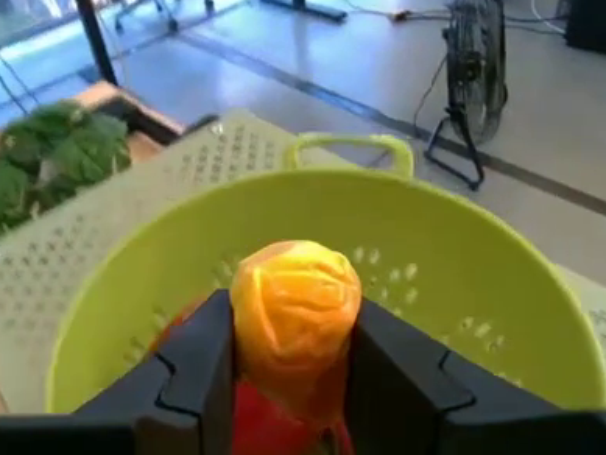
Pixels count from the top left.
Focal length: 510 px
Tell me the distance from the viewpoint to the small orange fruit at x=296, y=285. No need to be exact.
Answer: 9cm.
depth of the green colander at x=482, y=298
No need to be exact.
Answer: 18cm.
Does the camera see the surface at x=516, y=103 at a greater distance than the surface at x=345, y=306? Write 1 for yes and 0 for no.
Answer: 1
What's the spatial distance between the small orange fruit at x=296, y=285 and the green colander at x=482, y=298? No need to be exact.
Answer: 11cm.
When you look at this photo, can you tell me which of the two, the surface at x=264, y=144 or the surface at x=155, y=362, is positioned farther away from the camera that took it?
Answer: The surface at x=264, y=144.
